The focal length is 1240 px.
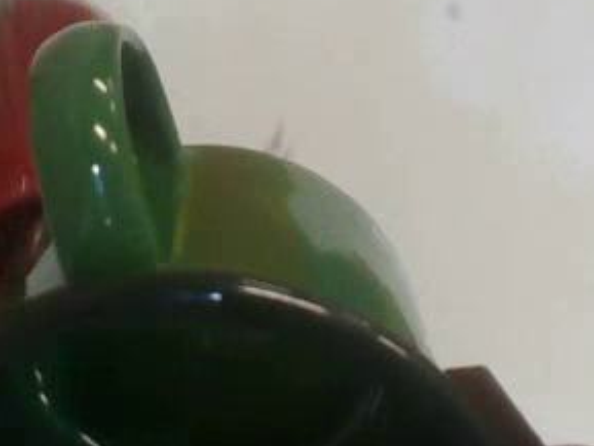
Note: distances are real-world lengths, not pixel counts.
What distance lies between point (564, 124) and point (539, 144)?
0.015 metres

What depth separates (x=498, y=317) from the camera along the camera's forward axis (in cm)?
49.2

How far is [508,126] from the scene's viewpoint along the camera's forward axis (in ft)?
1.735

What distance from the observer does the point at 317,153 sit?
0.524 m

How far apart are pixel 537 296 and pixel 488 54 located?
11.3 centimetres

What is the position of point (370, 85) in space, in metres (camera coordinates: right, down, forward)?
(0.032, -0.059, 0.538)

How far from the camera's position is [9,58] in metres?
0.397

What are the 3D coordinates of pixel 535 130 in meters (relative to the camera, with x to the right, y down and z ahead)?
(0.099, -0.039, 0.528)

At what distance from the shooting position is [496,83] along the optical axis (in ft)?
1.765

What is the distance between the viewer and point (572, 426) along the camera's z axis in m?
0.473

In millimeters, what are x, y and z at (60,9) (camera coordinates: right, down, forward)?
(-81, -74, 424)

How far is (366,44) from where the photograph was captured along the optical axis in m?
0.547

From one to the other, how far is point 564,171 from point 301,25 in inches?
5.13

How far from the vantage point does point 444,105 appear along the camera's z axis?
1.750 feet

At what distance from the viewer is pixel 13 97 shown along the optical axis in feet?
1.285
